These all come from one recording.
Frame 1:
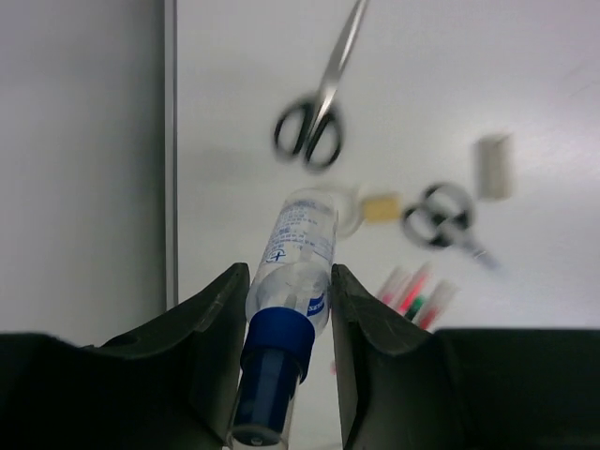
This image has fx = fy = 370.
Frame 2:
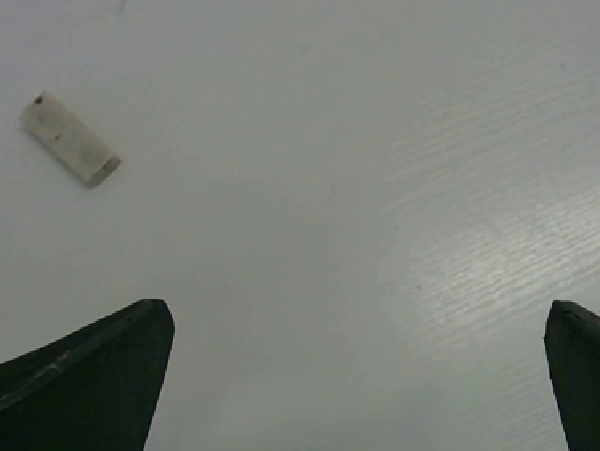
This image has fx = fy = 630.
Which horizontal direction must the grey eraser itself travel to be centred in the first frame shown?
Left
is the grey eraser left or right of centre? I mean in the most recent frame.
Left
